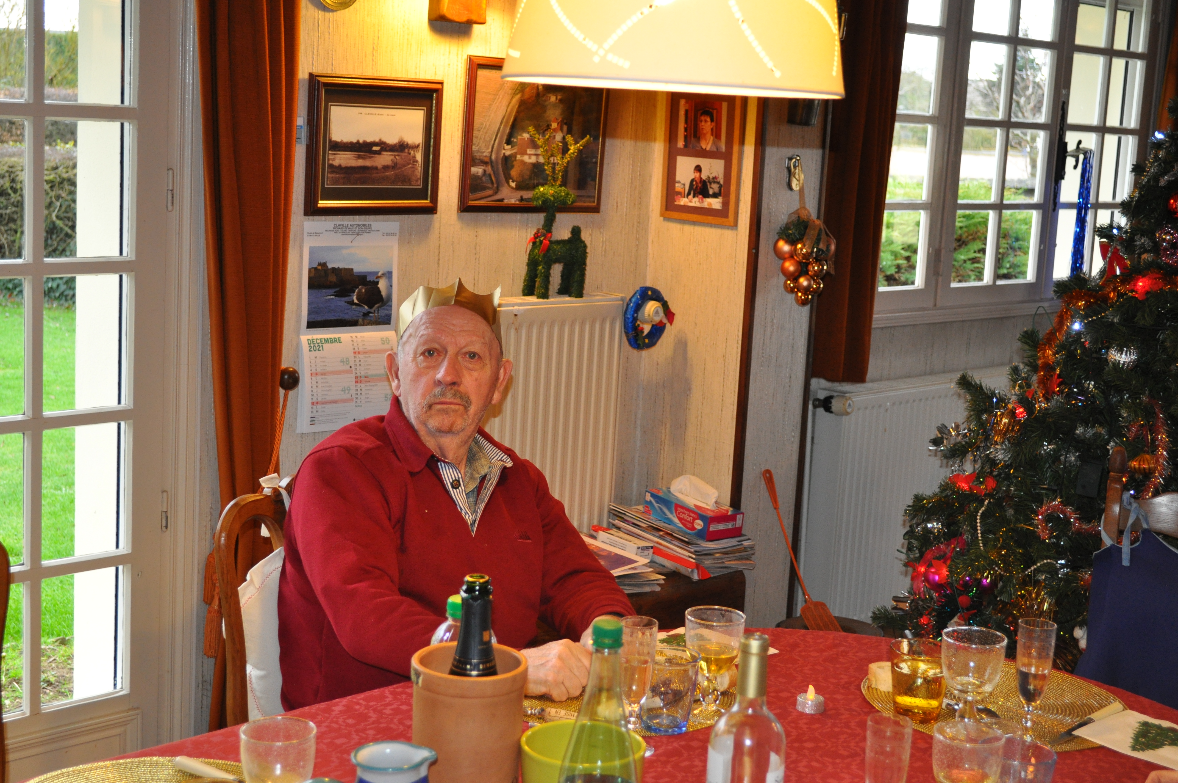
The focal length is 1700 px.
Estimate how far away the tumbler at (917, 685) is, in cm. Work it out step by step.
Edge pixels: (916, 638), (921, 723)
Real span ≈ 11.7 cm
Apparent span = √((921 − 916)² + (723 − 638)²) = 85 px
Depth = focal length × real span ÷ apparent span = 1700 × 11.7 ÷ 85 = 234.0 cm
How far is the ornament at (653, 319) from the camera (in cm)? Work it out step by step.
Edge pixels: (648, 286), (648, 348)
Real span ≈ 14.6 cm
Apparent span = 348 − 286 = 62 px
Depth = focal length × real span ÷ apparent span = 1700 × 14.6 ÷ 62 = 400.3 cm
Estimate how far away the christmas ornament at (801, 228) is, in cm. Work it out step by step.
Edge pixels: (786, 160), (821, 291)
Real span ≈ 31.9 cm
Apparent span = √((821 − 786)² + (291 − 160)²) = 136 px
Depth = focal length × real span ÷ apparent span = 1700 × 31.9 ÷ 136 = 398.8 cm
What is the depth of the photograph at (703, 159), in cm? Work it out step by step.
Edge pixels: (707, 94), (699, 222)
Real span ≈ 30.2 cm
Apparent span = √((707 − 699)² + (222 − 94)²) = 128 px
Depth = focal length × real span ÷ apparent span = 1700 × 30.2 ÷ 128 = 401.1 cm
